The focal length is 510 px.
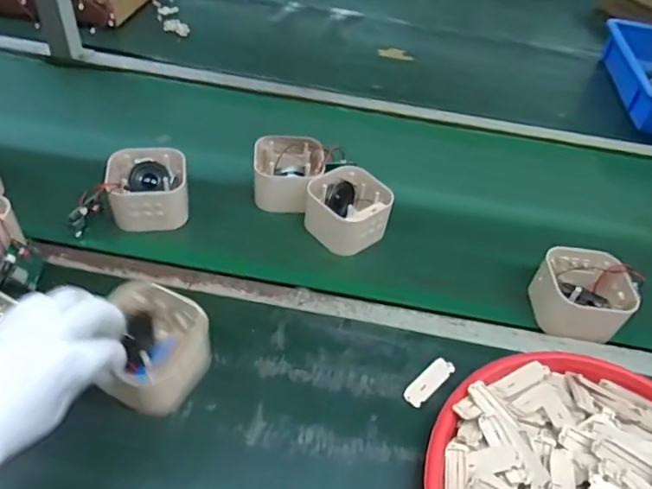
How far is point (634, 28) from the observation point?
1.055 m

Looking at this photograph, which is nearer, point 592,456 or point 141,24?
point 592,456

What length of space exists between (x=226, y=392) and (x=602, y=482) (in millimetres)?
315

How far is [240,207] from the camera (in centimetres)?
66.2

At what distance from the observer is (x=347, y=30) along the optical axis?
105.2 cm

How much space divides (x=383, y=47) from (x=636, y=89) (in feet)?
1.510

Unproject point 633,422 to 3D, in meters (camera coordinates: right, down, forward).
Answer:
(0.265, 0.154, 0.443)

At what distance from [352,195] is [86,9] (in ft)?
1.982

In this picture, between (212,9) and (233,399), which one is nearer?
(233,399)

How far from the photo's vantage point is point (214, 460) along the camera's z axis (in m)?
0.432

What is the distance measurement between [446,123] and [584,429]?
528 mm

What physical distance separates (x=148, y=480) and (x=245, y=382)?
113 millimetres

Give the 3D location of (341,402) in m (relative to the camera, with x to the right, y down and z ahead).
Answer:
(0.015, 0.147, 0.478)

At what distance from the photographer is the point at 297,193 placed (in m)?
0.622

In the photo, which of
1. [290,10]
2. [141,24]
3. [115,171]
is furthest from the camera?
[290,10]

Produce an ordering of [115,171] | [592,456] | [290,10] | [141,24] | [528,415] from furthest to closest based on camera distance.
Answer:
1. [290,10]
2. [141,24]
3. [115,171]
4. [528,415]
5. [592,456]

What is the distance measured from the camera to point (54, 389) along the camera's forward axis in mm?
344

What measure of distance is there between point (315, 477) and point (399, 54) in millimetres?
819

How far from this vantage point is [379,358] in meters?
0.512

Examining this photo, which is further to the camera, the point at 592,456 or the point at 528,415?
the point at 528,415

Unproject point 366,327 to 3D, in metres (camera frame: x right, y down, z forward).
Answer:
(0.042, 0.087, 0.536)

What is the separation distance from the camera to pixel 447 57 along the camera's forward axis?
3.361 feet

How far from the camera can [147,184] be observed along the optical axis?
2.026 feet
